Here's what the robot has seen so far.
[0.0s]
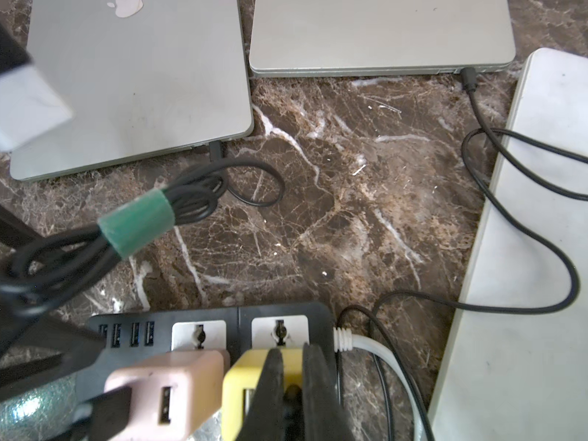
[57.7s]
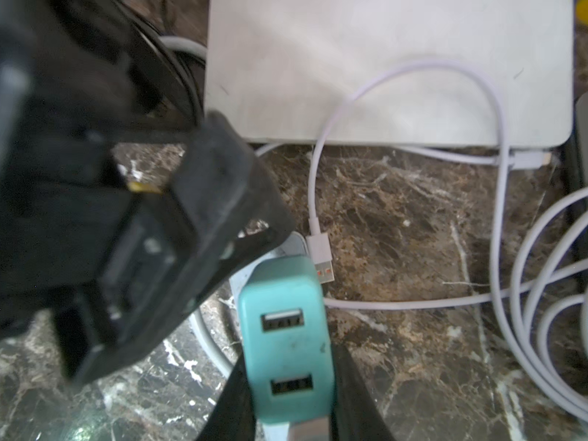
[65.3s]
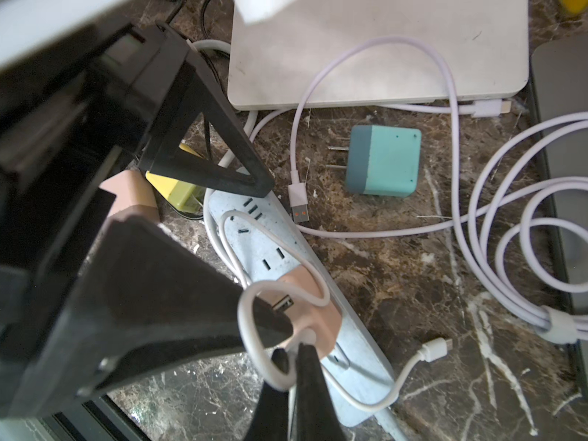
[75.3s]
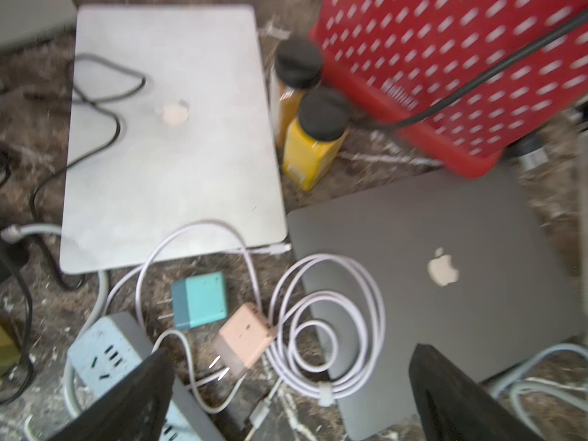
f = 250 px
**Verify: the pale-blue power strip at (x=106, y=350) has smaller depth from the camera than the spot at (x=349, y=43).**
Yes

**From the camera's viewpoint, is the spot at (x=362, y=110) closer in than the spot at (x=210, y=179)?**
No

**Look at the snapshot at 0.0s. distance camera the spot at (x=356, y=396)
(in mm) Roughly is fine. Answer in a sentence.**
The spot at (x=356, y=396) has a depth from the camera of 162 millimeters.

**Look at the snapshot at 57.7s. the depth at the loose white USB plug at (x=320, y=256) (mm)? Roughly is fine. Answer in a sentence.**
Seen from the camera, the loose white USB plug at (x=320, y=256) lies at a depth of 150 millimeters.

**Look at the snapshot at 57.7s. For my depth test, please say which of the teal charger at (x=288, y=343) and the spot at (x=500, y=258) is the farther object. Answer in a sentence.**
From the camera's viewpoint, the farther of the teal charger at (x=288, y=343) and the spot at (x=500, y=258) is the spot at (x=500, y=258).

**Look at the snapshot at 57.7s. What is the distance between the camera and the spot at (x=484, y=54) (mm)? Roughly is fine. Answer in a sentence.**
The image puts the spot at (x=484, y=54) at a depth of 142 millimeters.

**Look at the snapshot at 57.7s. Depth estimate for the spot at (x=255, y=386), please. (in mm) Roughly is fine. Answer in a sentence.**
The distance from the camera to the spot at (x=255, y=386) is 70 millimeters.

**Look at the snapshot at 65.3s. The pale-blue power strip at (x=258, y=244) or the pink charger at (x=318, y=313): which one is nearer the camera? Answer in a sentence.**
Between the pale-blue power strip at (x=258, y=244) and the pink charger at (x=318, y=313), the one that comes first in depth is the pink charger.

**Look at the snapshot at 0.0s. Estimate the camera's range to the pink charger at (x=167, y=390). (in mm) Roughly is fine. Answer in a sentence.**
In camera coordinates, the pink charger at (x=167, y=390) has a depth of 104 millimeters.

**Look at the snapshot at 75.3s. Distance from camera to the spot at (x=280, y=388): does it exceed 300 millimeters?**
No

